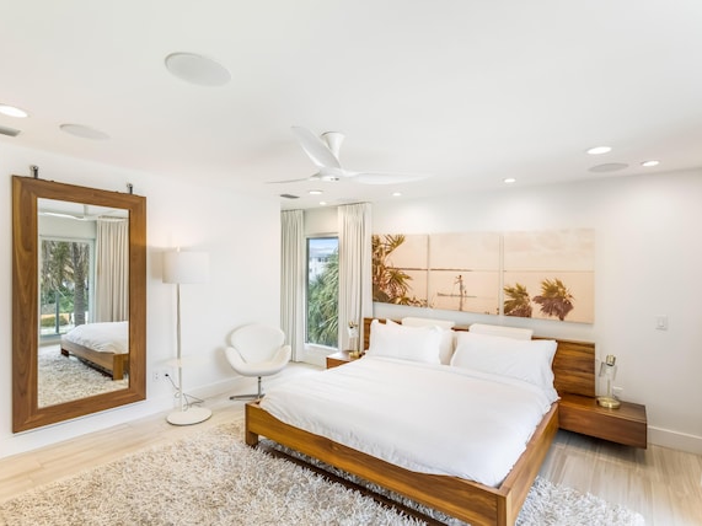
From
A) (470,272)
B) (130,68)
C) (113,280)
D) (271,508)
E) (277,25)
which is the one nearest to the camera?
(277,25)

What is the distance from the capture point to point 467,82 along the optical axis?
181 cm

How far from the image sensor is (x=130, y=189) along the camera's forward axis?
3619mm

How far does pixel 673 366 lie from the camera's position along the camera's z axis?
3.34 m

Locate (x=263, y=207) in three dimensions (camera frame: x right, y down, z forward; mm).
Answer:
(-1193, -763, 5021)

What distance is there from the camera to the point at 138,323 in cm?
365

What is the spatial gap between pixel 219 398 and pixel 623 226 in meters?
4.65

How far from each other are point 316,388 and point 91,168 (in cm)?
285

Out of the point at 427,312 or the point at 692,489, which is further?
the point at 427,312

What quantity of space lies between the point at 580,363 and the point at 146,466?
3933 mm

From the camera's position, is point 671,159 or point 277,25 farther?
point 671,159

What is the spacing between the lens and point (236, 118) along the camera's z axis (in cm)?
228

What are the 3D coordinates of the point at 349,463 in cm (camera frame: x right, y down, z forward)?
(-1, 137, 250)

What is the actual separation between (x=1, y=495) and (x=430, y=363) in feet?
11.5

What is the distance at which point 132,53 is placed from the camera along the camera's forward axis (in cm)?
158

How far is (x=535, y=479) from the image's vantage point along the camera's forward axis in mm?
2714

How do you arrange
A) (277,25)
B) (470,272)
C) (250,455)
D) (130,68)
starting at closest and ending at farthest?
(277,25) → (130,68) → (250,455) → (470,272)

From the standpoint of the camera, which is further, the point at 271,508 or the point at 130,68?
the point at 271,508

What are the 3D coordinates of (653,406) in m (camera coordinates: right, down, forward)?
(2.80, 1.33, 3.43)

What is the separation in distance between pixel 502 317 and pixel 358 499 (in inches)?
102

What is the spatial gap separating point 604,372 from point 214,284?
4.28 m

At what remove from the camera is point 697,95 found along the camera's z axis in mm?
1911

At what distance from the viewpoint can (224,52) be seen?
61.5 inches
